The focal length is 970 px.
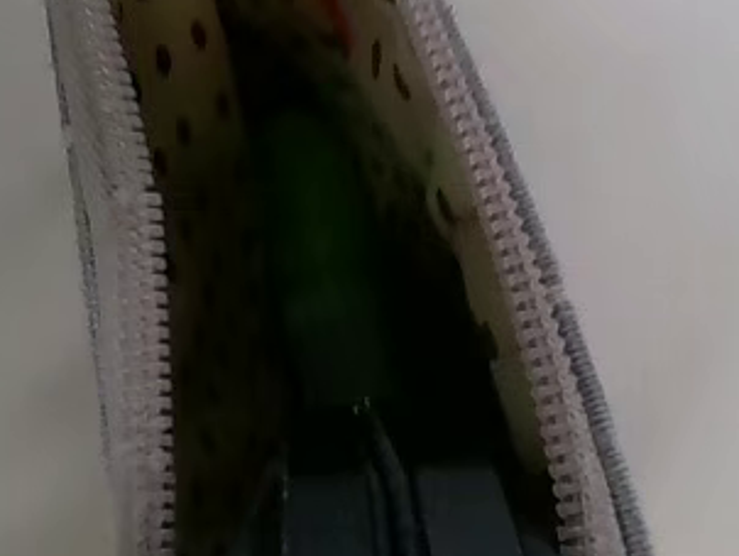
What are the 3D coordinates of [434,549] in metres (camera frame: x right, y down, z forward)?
(0.005, 0.020, 0.069)

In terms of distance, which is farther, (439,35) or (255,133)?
(255,133)

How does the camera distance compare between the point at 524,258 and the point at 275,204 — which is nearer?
the point at 524,258

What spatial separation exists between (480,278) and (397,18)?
3.0 centimetres

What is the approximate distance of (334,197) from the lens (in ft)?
0.403

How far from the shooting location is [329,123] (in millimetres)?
129

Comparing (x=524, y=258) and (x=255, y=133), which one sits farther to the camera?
(x=255, y=133)

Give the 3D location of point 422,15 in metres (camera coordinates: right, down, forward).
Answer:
(0.005, -0.026, 0.097)

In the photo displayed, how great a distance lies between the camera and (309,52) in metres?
0.127

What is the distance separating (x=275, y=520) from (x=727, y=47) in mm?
304

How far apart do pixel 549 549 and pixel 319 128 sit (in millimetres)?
72

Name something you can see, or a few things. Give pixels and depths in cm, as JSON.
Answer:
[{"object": "green marker", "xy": [311, 221], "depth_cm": 12.1}]

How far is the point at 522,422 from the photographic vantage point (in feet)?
0.271

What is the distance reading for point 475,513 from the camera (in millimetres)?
72

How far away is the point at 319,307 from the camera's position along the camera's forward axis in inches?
4.49

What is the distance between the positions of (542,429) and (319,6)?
0.065 meters

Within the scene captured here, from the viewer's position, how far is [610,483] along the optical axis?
84 millimetres

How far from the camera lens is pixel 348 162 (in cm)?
12.6
